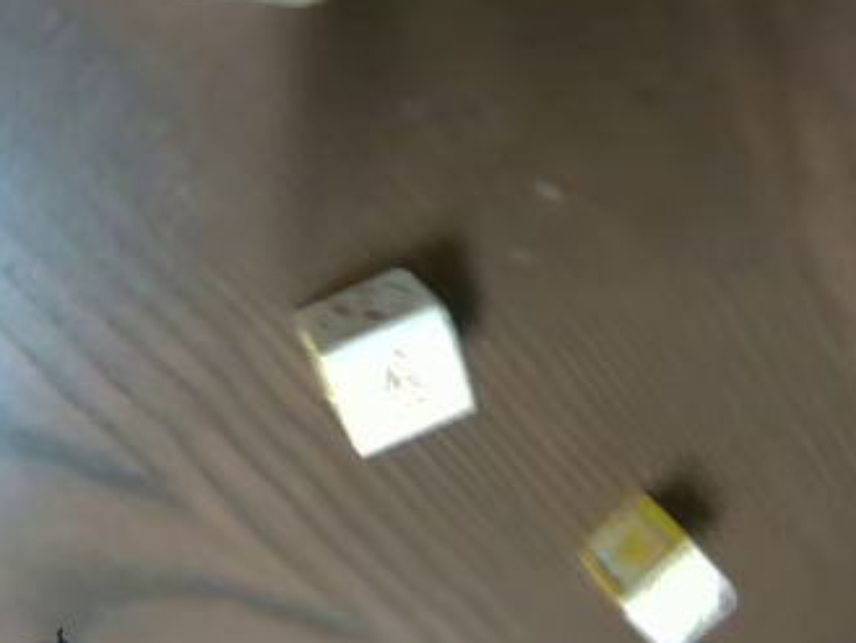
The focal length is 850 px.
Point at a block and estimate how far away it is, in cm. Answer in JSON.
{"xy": [378, 331], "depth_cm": 18.8}
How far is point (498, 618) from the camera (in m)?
0.28
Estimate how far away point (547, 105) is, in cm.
20.7
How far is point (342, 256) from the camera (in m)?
0.21
